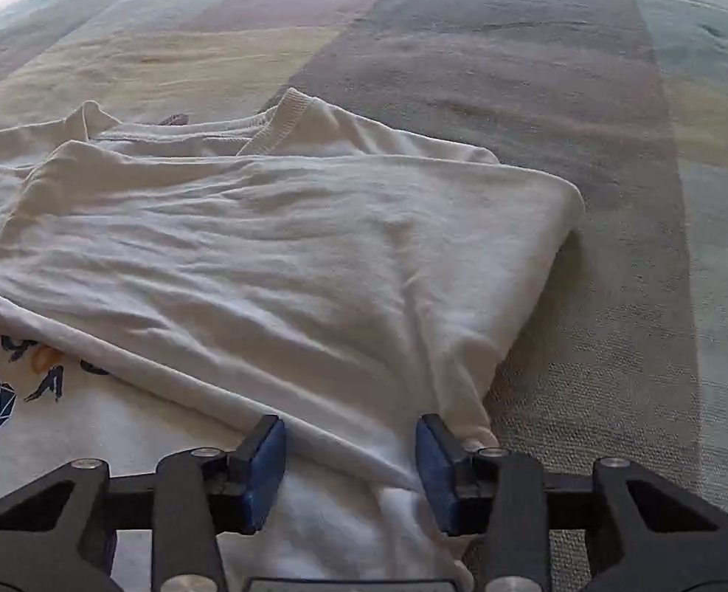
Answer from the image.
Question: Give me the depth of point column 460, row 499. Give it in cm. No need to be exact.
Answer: Close to 10 cm.

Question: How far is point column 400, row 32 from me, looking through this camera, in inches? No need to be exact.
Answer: Depth: 15 in.

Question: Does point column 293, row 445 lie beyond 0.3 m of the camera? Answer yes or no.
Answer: no

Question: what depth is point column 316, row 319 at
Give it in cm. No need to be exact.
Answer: I'd estimate 18 cm.

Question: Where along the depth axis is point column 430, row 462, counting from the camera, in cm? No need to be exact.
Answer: Close to 12 cm.

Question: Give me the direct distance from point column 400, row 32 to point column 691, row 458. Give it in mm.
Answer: Roughly 352 mm.

